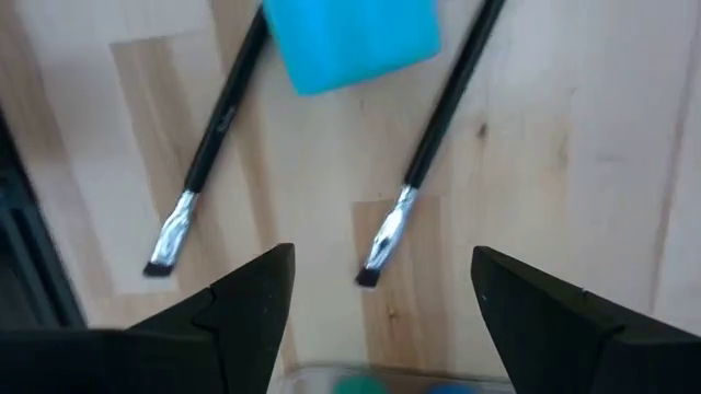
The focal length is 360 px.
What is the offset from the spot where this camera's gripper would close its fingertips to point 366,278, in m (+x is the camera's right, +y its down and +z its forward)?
(-0.003, 0.018, 0.053)

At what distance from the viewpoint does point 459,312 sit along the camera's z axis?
16.8 cm

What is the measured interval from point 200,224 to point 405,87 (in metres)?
0.107

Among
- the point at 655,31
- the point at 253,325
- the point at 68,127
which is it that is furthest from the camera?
the point at 68,127

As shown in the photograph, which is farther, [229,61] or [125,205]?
[125,205]

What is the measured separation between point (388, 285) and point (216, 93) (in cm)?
11.2

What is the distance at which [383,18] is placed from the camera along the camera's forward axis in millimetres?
88

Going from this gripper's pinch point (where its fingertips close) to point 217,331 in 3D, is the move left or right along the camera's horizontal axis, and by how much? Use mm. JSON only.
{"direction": "left", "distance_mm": 33}

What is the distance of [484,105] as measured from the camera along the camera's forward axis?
0.138 metres

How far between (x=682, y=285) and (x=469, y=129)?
122 mm

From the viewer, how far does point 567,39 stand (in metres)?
0.130

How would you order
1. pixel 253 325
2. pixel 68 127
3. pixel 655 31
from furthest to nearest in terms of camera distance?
pixel 68 127 > pixel 655 31 > pixel 253 325

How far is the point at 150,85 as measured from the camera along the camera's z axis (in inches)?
5.61

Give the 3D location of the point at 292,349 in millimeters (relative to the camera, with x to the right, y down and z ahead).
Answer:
(-29, 76, 180)

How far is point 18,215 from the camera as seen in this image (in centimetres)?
16.1

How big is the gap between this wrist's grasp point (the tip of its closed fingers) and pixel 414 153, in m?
0.054

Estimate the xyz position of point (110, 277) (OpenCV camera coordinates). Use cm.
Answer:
(-11.7, 3.8, 17.2)

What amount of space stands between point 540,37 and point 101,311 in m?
0.234

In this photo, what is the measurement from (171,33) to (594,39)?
159mm

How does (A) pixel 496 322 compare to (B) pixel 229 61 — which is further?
(B) pixel 229 61

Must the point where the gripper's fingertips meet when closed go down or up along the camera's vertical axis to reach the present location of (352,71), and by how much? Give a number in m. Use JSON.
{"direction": "up", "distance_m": 0.052}

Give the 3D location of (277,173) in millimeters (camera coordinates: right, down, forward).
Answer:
(-31, -11, 151)

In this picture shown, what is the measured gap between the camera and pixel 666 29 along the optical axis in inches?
5.00

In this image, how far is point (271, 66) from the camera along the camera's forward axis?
0.138 metres

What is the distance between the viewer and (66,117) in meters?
0.148

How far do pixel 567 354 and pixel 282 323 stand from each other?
0.065 meters

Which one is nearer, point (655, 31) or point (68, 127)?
point (655, 31)
